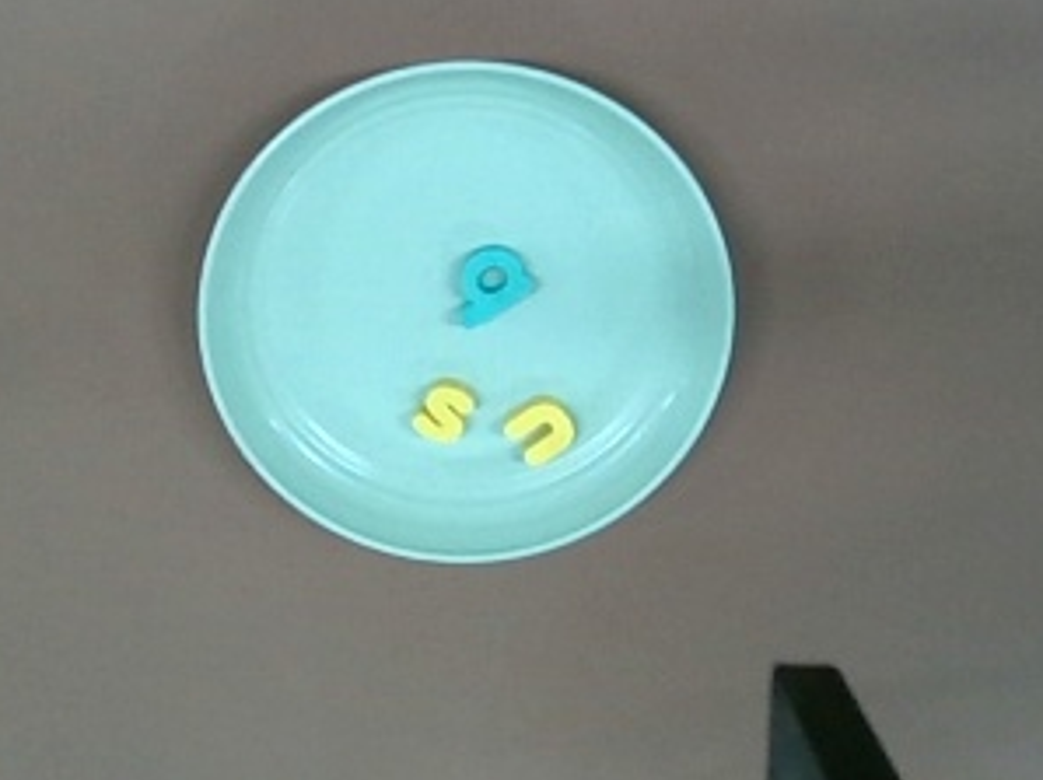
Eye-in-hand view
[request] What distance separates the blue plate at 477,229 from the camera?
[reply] around 20.2 in
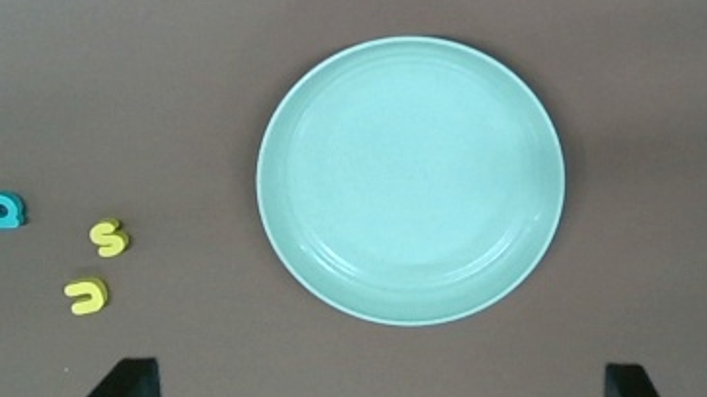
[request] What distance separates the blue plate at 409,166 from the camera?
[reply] around 19.8 in
